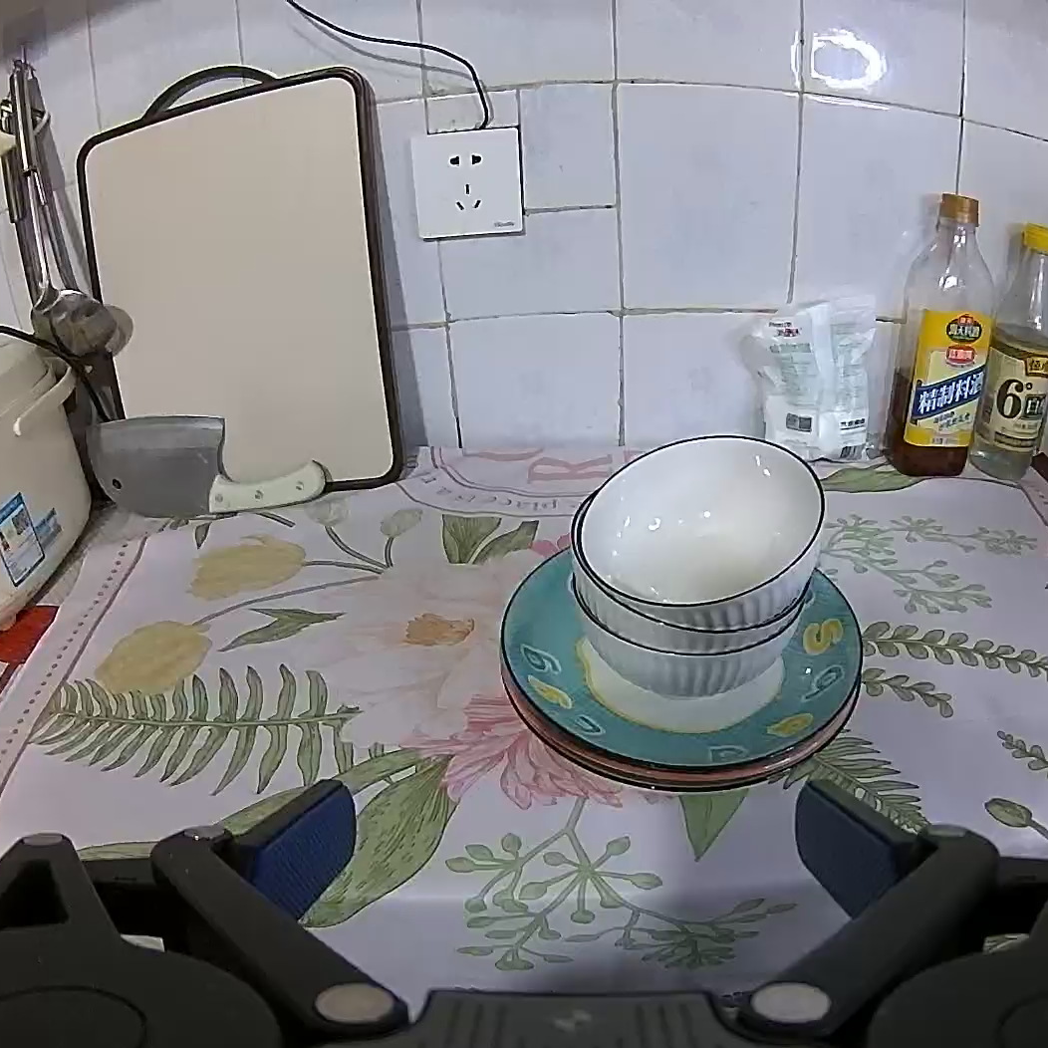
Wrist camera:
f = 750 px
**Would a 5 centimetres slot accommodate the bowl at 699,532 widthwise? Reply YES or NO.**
NO.

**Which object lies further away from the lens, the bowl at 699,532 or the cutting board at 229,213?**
cutting board

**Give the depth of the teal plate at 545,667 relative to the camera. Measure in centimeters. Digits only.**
41.1

